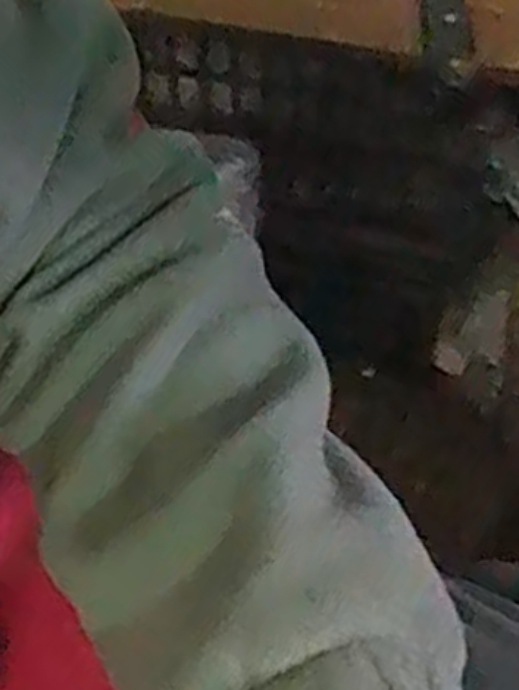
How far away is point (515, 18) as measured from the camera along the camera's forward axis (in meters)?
0.612

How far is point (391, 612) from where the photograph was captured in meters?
0.249

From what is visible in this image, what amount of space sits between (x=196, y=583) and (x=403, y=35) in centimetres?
42.3

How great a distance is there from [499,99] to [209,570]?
18.93 inches

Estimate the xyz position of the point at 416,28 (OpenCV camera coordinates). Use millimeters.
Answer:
(95, -192, 601)

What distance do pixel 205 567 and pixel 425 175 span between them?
0.582 meters

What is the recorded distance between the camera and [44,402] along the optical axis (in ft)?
1.128

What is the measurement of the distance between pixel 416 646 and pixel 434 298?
67.7cm

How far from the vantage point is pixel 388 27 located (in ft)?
1.971

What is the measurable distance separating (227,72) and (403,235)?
22.9 cm

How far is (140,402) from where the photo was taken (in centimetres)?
30.8

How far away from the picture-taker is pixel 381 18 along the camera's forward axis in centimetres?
60.5

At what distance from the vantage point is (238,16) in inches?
25.50

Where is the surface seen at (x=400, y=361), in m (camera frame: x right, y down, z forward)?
(0.137, 0.016, 0.970)

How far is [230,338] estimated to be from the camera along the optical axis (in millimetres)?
339

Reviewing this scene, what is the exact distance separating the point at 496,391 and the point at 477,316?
73mm

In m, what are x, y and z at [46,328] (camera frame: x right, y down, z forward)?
(-0.071, -0.006, 0.341)

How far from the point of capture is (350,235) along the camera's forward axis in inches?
34.51
